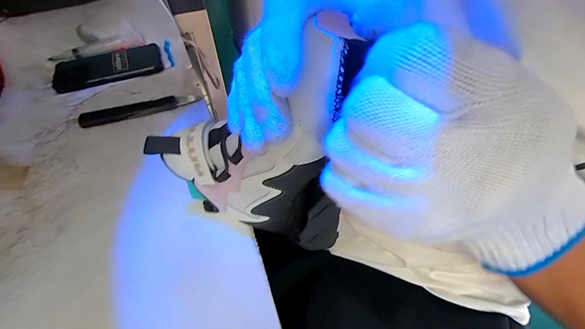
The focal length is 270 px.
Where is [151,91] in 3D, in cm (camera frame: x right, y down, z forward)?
(-22.9, -11.9, 43.8)

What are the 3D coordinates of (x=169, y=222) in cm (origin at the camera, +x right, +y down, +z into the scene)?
(-13.5, 6.3, 29.7)

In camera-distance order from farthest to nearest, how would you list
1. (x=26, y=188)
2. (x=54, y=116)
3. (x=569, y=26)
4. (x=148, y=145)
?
(x=54, y=116) > (x=26, y=188) > (x=148, y=145) > (x=569, y=26)

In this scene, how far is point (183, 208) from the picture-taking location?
1.005ft

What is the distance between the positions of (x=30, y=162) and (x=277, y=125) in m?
0.387

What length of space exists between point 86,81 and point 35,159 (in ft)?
0.500

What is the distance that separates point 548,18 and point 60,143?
50.4 cm

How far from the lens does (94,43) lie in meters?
0.478

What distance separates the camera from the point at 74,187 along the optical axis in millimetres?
327

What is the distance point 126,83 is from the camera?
1.470 feet

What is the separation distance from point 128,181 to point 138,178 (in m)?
0.011

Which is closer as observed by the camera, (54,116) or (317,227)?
(317,227)

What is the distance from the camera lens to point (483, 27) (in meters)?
0.144

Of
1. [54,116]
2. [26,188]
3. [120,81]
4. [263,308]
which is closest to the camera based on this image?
[263,308]

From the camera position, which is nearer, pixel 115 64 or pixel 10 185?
pixel 10 185

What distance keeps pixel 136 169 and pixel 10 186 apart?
0.140m

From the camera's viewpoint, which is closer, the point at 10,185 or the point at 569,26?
the point at 569,26

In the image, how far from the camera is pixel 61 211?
0.303 meters

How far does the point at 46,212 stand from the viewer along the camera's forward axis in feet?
0.990

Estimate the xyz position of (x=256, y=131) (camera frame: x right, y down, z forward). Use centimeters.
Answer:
(-2.1, -2.0, 16.1)

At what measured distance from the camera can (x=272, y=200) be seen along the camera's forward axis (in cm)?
21.9

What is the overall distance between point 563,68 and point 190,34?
623mm

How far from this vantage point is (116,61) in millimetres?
462
